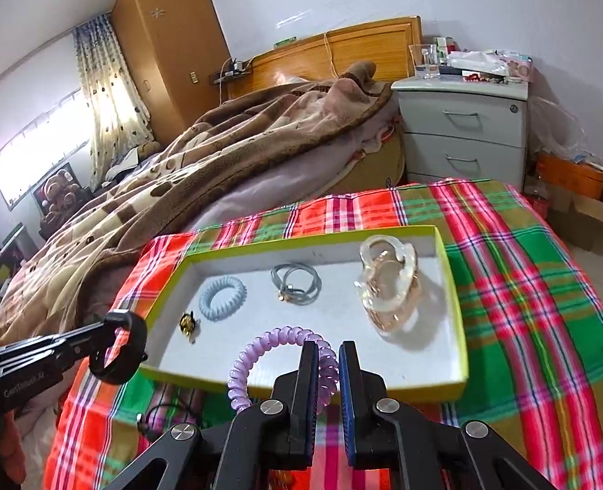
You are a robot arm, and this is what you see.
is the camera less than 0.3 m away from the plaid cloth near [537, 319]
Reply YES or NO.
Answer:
YES
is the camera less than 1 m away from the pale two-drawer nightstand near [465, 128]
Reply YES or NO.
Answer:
YES
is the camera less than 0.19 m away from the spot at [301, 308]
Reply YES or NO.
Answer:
NO
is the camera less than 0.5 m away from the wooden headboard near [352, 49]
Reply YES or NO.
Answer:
NO
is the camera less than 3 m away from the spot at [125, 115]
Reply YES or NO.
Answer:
YES
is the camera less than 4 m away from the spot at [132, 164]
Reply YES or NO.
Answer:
YES
